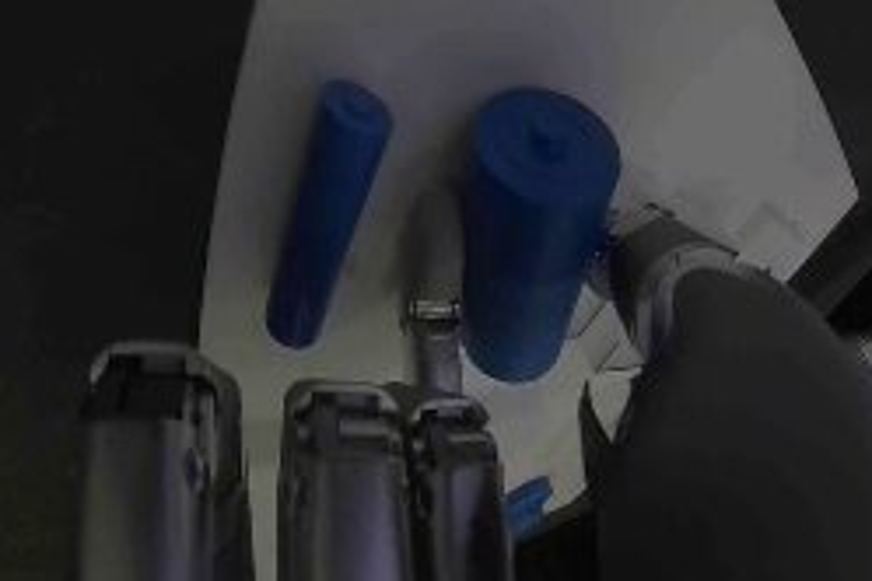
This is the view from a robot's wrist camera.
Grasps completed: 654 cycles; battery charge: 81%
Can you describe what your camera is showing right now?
In a dim view, metallic robot fingers reach over a pale surface where a thick and a thin blue cylinder with knobs on their ends can be seen, with another blue piece partly visible near the bottom.
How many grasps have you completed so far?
I have completed 654 grasp cycles.
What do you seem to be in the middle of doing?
I seem to be reaching to grasp the thicker blue cylinder.
How much does the thinner blue cylinder at column 327, row 215 measure along its longest side? Use a full sentence.
The span of the thinner blue cylinder at column 327, row 215 along its longest direction is 4.8 centimetres.
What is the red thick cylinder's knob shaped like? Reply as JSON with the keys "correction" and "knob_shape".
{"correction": "The thick cylinder is blue, not red.", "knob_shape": "small and round"}
